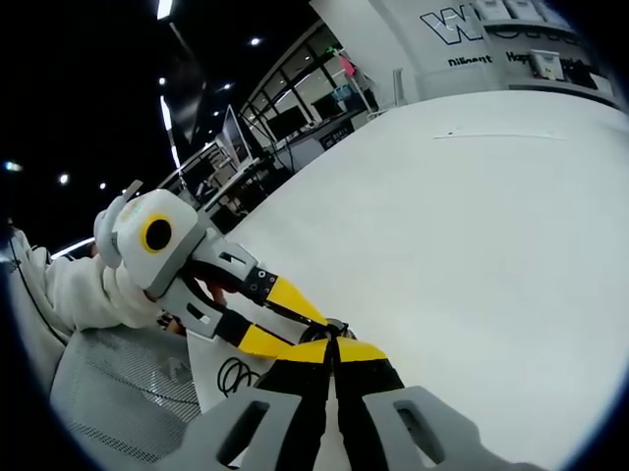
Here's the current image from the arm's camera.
1. How much distance lies between point (405, 167) and point (410, 201), point to point?
(a) 14 inches
(b) 26 inches
(c) 8 inches
(d) 4 inches
d
2. Estimate, in the real 3D scene, the distance from point (394, 228) to point (162, 283).
(a) 17 inches
(b) 9 inches
b
3. Measure point (164, 266) to point (324, 206), straight line.
(a) 5 inches
(b) 10 inches
(c) 15 inches
(d) 7 inches
b
4. depth of point (162, 283)
(a) 5 inches
(b) 9 inches
a
5. How far is point (405, 167) from where the picture was taken?
(a) 12 inches
(b) 8 inches
a
